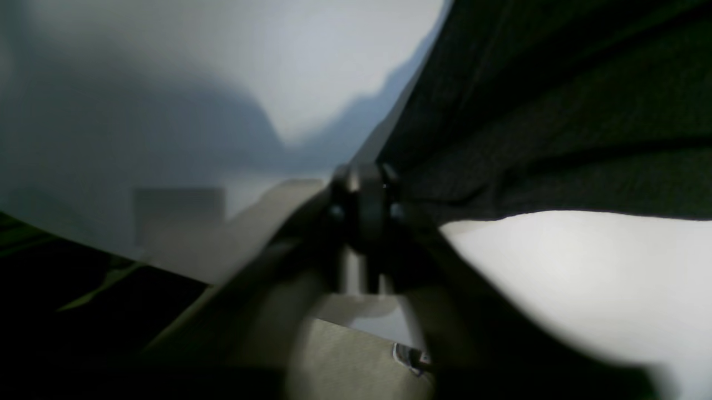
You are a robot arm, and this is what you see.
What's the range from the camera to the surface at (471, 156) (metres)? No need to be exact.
0.15 metres
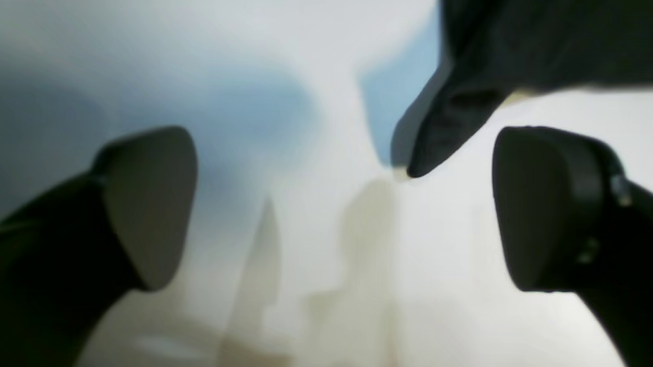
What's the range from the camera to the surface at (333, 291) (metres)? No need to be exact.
0.18 metres
